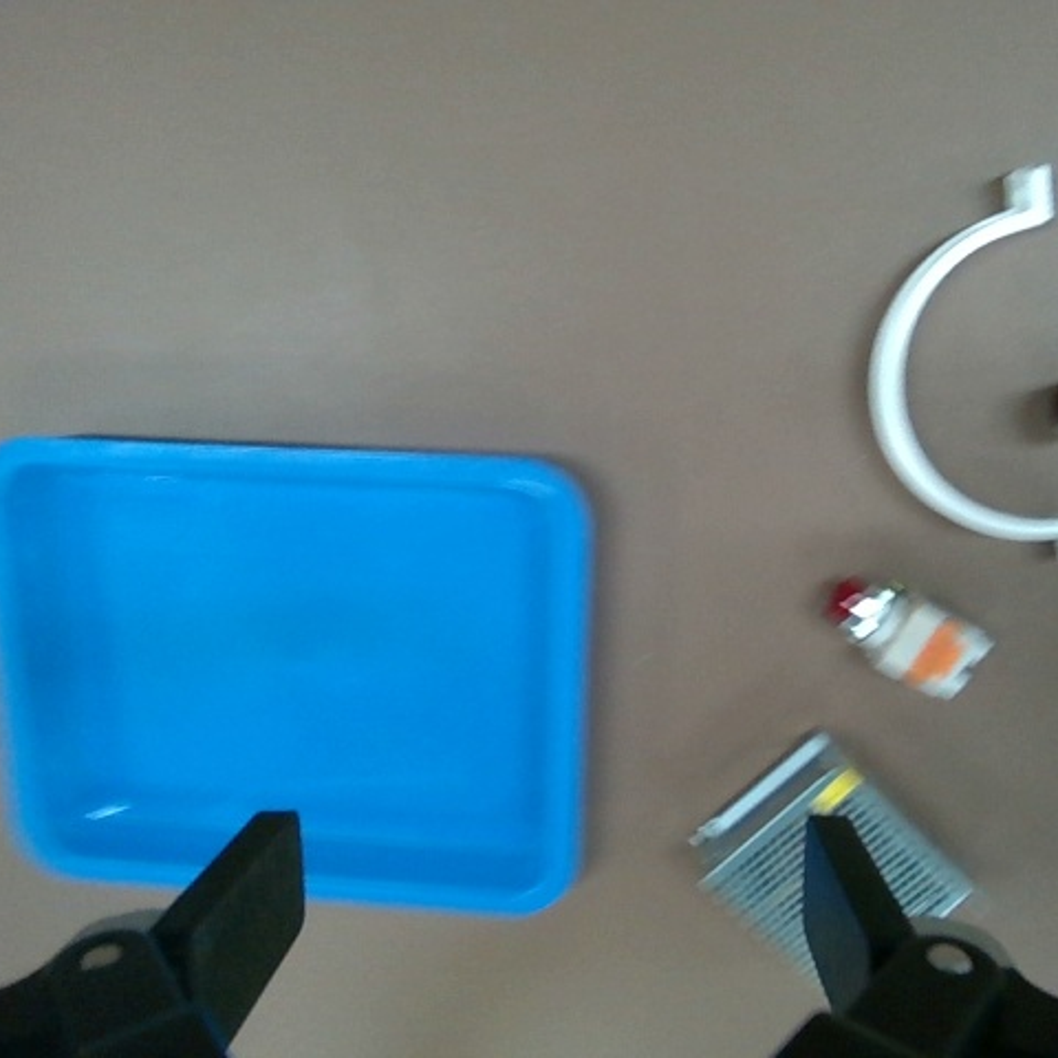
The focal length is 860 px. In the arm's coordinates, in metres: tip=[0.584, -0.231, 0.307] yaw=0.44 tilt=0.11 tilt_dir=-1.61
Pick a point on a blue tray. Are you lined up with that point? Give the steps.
Blue tray: pixel (327, 633)
Where the gripper would land: (617, 546)
Offset right in the picture ≈ -0.167 m
Offset up in the picture ≈ -0.050 m
Picture right, in the arm's axes = (cos(yaw), sin(yaw)) = (cos(0.44), sin(0.44)) = (0.905, 0.426)
Picture up, in the arm's axes = (-sin(yaw), cos(yaw)) = (-0.426, 0.905)
Move = offset right * picture right + offset up * picture up = -0.167 * (0.905, 0.426) + (-0.050) * (-0.426, 0.905) = (-0.130, -0.116) m
New position = tip + move = (0.584, -0.231) + (-0.130, -0.116) = (0.454, -0.347) m
Length of the move = sqrt((-0.130)^2 + (-0.116)^2) = 0.174 m
Lined up (within 0.02 m)? 0.174 >= 0.02, so no
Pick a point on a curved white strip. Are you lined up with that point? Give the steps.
Curved white strip: pixel (1028, 210)
Where the gripper would land: (617, 546)
Offset right in the picture ≈ 0.199 m
Offset up in the picture ≈ 0.166 m
Picture right, in the arm's axes = (cos(yaw), sin(yaw)) = (cos(0.44), sin(0.44)) = (0.905, 0.426)
Picture up, in the arm's axes = (-sin(yaw), cos(yaw)) = (-0.426, 0.905)
Move = offset right * picture right + offset up * picture up = 0.199 * (0.905, 0.426) + 0.166 * (-0.426, 0.905) = (0.109, 0.235) m
New position = tip + move = (0.584, -0.231) + (0.109, 0.235) = (0.693, 0.004) m
Length of the move = sqrt(0.109^2 + 0.235^2) = 0.259 m
Lined up (within 0.02 m)? 0.259 >= 0.02, so no
